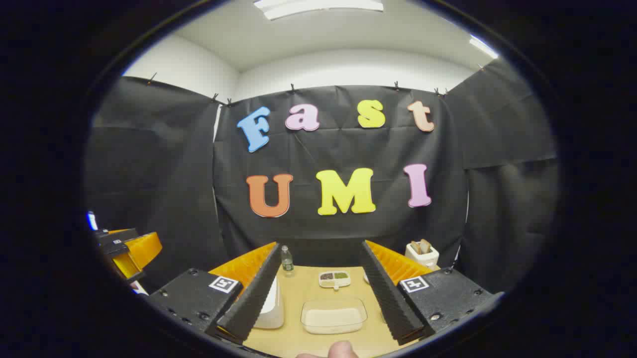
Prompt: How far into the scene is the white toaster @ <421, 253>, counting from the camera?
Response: 61.8 centimeters.

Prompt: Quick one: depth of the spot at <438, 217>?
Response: 85.9 centimeters.

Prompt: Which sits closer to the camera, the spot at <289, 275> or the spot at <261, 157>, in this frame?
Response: The spot at <289, 275>.

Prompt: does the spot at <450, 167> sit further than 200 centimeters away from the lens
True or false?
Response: False.

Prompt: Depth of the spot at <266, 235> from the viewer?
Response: 95.3 centimeters.

